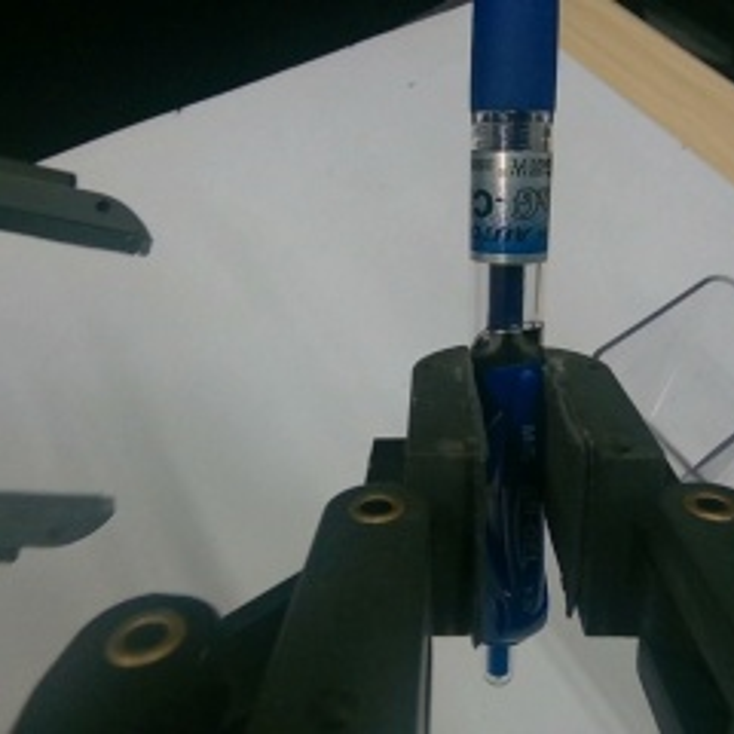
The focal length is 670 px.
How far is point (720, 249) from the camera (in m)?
0.358
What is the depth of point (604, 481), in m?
0.076
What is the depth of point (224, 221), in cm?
36.7
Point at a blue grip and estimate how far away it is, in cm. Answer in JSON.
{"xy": [527, 44], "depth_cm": 8.7}
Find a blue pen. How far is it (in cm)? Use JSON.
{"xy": [515, 466], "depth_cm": 9.8}
